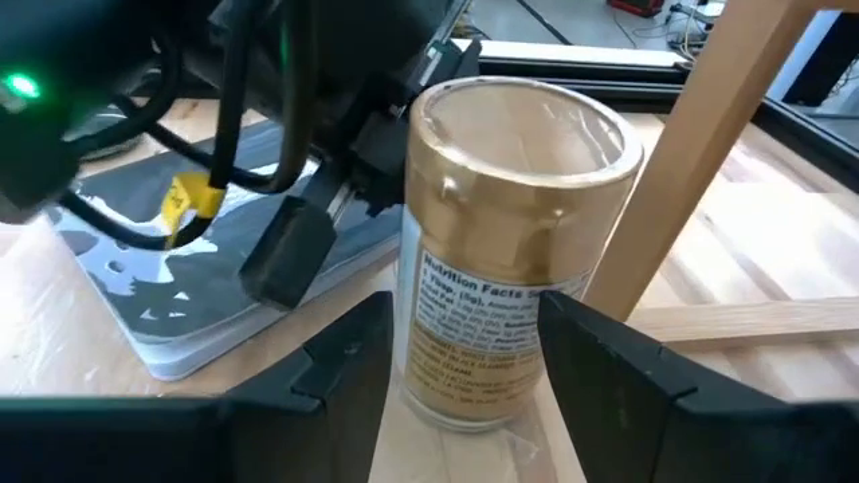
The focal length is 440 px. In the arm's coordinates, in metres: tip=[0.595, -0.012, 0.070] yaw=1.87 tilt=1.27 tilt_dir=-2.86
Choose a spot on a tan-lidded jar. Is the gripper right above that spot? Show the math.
Tan-lidded jar: at (503, 255)
Where the gripper would land: (442, 453)
Error right in the image ≈ 0.007 m
Error up in the image ≈ 0.009 m
Image right, in the arm's axes = (cos(yaw), sin(yaw)) = (cos(1.87), sin(1.87)) = (-0.295, 0.956)
Image up, in the arm's axes = (-sin(yaw), cos(yaw)) = (-0.956, -0.295)
Move = error right * image right + error up * image up = 0.007 * (-0.295, 0.956) + 0.009 * (-0.956, -0.295) = (-0.011, 0.004) m
Target = tip + move = (0.595, -0.012) + (-0.011, 0.004) = (0.584, -0.008) m
Distance to move = sqrt((-0.011)^2 + 0.004^2) = 0.012 m
Lined up (within 0.02 m)? 0.012 < 0.02, so yes
